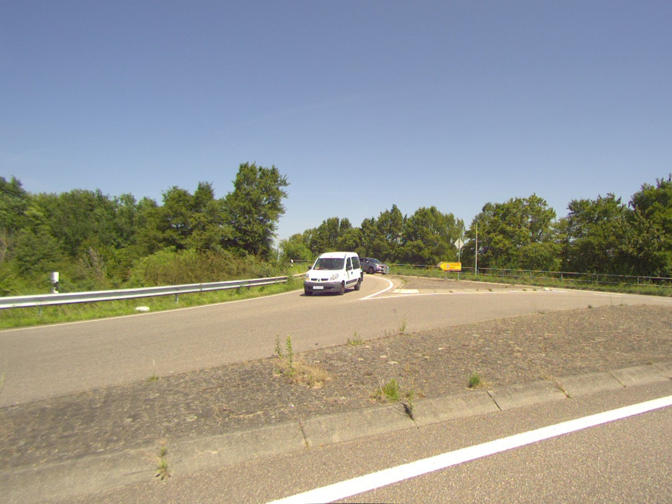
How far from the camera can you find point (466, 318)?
9355mm

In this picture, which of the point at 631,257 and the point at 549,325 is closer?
the point at 549,325

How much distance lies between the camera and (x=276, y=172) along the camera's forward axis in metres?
38.8

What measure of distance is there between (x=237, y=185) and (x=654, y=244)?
1411 inches

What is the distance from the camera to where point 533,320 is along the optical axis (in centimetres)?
841

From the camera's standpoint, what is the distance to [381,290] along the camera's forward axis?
1734 cm

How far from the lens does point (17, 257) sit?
1410 inches

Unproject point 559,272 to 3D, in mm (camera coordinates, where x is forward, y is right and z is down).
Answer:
(37160, 20670, 1840)

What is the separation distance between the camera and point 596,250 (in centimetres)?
3708

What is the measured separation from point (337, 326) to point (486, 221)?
1628 inches

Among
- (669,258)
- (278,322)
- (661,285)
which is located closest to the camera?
(278,322)

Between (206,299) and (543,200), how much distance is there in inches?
1545

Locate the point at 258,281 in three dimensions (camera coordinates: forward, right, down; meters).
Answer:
(18.98, -3.51, 1.29)

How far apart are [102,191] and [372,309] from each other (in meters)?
69.1

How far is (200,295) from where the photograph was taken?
16235 millimetres

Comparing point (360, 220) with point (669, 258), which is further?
point (360, 220)

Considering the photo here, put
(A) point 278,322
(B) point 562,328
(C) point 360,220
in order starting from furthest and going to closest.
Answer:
1. (C) point 360,220
2. (A) point 278,322
3. (B) point 562,328

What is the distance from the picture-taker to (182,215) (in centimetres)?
3525

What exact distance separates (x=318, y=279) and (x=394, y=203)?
4591cm

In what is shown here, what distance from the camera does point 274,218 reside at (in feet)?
123

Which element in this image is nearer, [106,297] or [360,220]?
[106,297]

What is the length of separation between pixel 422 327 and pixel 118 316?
8.33 m

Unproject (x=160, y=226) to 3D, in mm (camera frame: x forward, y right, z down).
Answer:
(35971, -14875, -2096)
